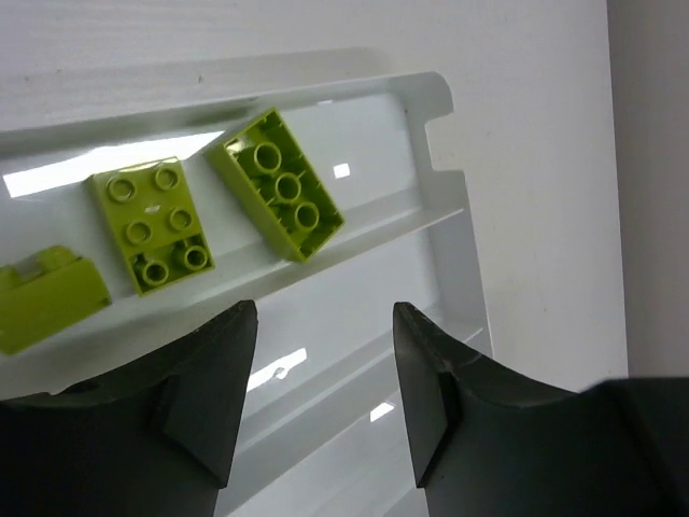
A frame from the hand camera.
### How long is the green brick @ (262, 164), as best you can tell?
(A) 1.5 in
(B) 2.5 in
B

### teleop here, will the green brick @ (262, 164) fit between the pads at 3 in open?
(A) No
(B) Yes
B

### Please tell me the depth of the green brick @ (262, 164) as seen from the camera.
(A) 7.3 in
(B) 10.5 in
A

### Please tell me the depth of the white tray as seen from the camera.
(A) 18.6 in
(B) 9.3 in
B

